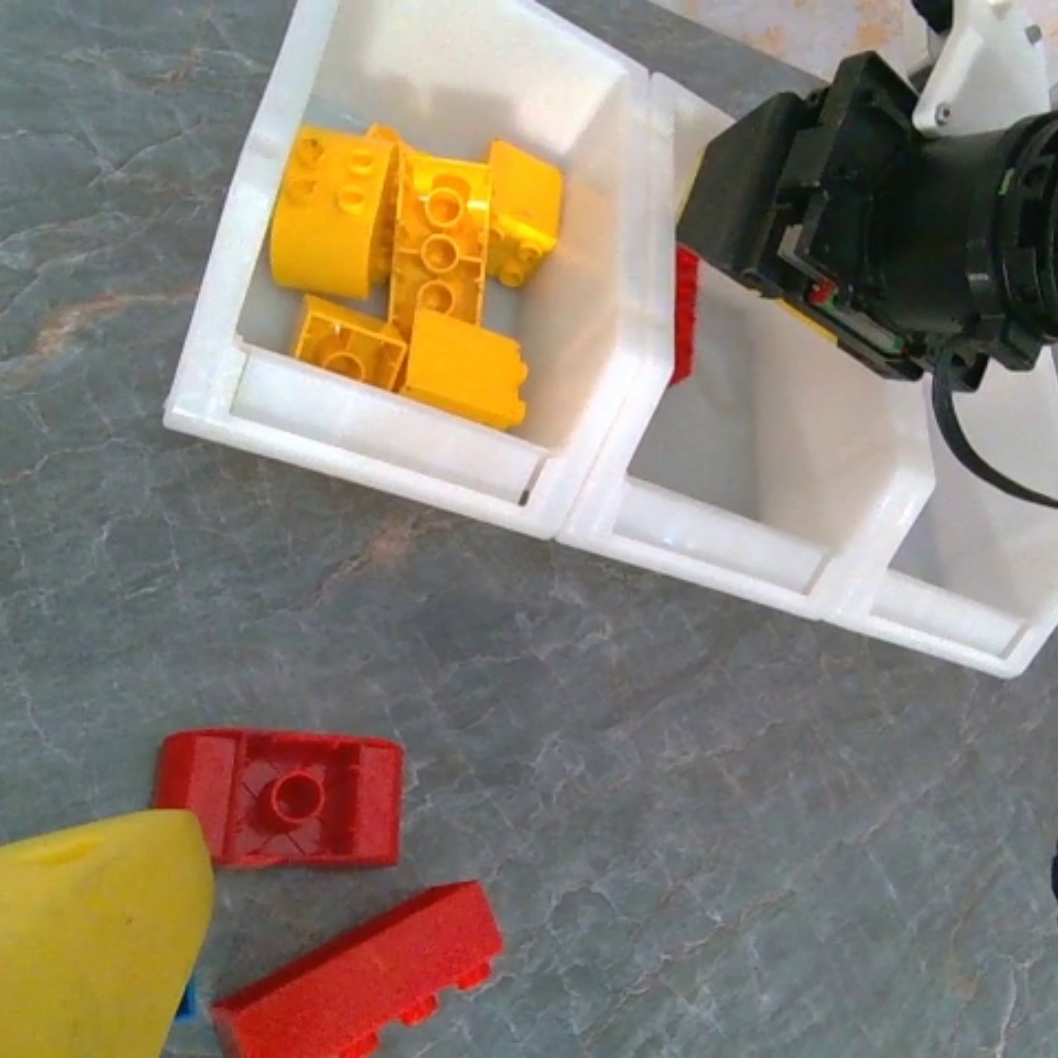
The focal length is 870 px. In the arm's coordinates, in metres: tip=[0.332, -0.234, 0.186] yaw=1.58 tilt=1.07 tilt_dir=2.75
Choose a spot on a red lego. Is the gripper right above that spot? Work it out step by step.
Red lego: at (276, 794)
Spot straight below the gripper: (247, 932)
Error right in the image ≈ -0.004 m
Error up in the image ≈ 0.031 m
Image right, in the arm's axes = (cos(yaw), sin(yaw)) = (cos(1.58), sin(1.58)) = (-0.009, 1.000)
Image up, in the arm's axes = (-sin(yaw), cos(yaw)) = (-1.000, -0.009)
Move = error right × image right + error up × image up = -0.004 × (-0.009, 1.000) + 0.031 × (-1.000, -0.009) = (-0.031, -0.004) m
New position = tip + move = (0.332, -0.234) + (-0.031, -0.004) = (0.301, -0.238) m
Length of the move = √((-0.031)² + (-0.004)²) = 0.031 m
Lined up (within 0.02 m)? 0.031 ≥ 0.02, so no
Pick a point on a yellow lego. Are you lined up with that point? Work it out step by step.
Yellow lego: at (466, 369)
Spot straight below the gripper: (247, 932)
Error right in the image ≈ 0.029 m
Error up in the image ≈ 0.167 m
Image right, in the arm's axes = (cos(yaw), sin(yaw)) = (cos(1.58), sin(1.58)) = (-0.009, 1.000)
Image up, in the arm's axes = (-sin(yaw), cos(yaw)) = (-1.000, -0.009)
Move = error right × image right + error up × image up = 0.029 × (-0.009, 1.000) + 0.167 × (-1.000, -0.009) = (-0.167, 0.027) m
New position = tip + move = (0.332, -0.234) + (-0.167, 0.027) = (0.165, -0.207) m
Length of the move = √((-0.167)² + 0.027²) = 0.169 m
Lined up (within 0.02 m)? 0.169 ≥ 0.02, so no
